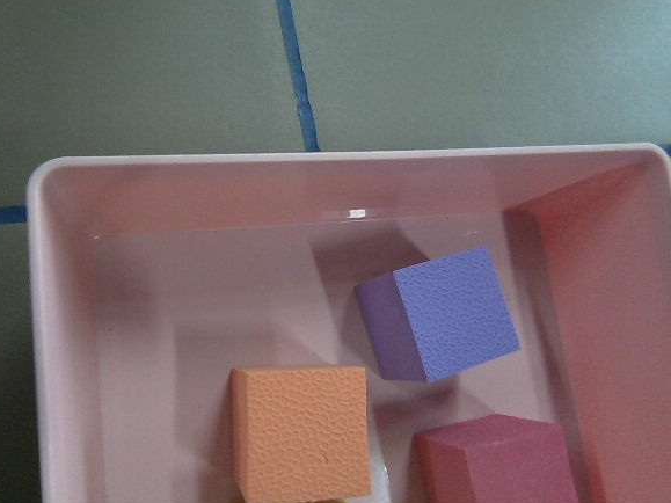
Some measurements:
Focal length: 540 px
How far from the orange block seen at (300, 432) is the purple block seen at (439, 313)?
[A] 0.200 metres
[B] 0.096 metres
B
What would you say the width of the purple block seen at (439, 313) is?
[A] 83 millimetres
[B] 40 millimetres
A
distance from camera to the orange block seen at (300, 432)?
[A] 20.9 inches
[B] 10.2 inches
B
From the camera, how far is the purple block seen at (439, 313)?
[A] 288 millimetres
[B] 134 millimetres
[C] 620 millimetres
A
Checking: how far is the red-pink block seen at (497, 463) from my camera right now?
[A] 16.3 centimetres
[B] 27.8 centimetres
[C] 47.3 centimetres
B
